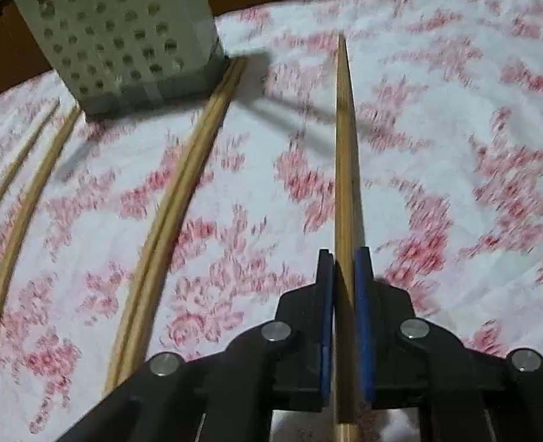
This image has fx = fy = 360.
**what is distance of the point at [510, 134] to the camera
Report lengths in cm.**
Approximately 15.9cm.

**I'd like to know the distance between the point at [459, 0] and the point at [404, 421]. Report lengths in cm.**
Approximately 33.7cm.

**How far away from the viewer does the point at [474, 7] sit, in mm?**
Approximately 244mm.

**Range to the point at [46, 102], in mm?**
Approximately 335mm.

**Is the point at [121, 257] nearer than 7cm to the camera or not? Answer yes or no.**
No.

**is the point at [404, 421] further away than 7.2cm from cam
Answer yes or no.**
Yes.

